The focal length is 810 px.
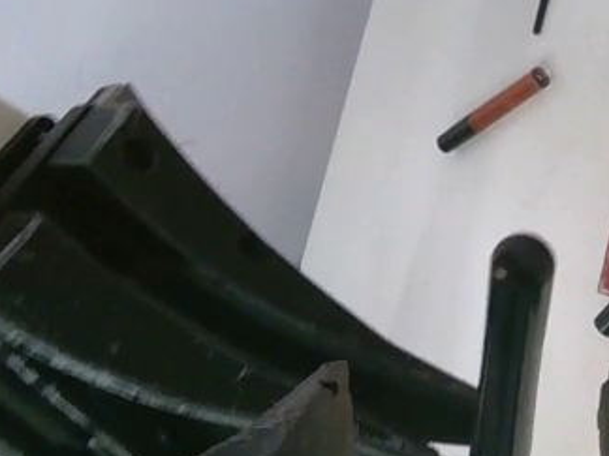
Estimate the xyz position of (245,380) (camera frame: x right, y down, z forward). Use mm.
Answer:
(-12, 33, 177)

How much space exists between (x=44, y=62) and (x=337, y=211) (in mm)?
258

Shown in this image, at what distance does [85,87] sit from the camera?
0.730m

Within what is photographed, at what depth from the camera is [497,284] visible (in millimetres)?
132

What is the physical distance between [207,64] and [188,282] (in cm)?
58.5

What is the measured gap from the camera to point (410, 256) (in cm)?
58.6

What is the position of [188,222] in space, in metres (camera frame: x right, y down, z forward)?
(-0.024, -0.001, 0.188)

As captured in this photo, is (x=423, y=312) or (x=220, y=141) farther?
(x=220, y=141)

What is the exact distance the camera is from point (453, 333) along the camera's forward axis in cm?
51.8

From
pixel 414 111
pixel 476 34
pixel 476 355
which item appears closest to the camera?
pixel 476 355

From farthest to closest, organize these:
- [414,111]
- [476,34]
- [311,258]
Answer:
[311,258] > [414,111] > [476,34]

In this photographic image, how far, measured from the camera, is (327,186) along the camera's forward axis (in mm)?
742

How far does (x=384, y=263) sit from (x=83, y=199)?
45.3 centimetres

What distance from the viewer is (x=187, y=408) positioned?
17.2cm

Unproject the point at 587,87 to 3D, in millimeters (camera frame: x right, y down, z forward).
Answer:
(152, -77, 424)

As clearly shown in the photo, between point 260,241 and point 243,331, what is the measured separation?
0.022m

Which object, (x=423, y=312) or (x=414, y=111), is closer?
(x=423, y=312)

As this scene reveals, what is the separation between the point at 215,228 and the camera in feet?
0.626

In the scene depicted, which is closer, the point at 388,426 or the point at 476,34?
the point at 388,426

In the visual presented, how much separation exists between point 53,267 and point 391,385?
0.075 m

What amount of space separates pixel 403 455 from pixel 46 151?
100 millimetres

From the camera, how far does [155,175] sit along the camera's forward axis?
186mm

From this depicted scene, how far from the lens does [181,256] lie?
0.185m
